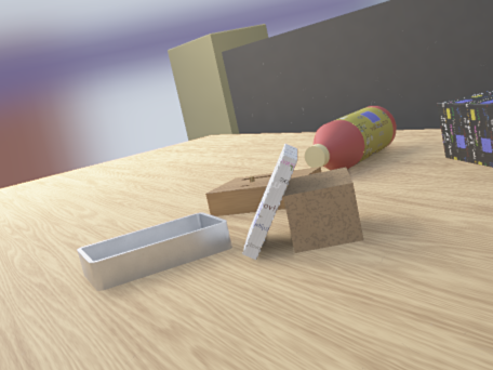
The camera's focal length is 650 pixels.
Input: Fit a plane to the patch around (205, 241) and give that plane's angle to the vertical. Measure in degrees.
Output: 0°.
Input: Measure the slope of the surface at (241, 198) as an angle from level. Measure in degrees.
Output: 90°.
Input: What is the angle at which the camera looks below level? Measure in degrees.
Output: 9°.
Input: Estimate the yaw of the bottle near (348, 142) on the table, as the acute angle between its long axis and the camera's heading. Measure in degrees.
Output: 35°.
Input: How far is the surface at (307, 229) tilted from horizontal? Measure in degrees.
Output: 90°.
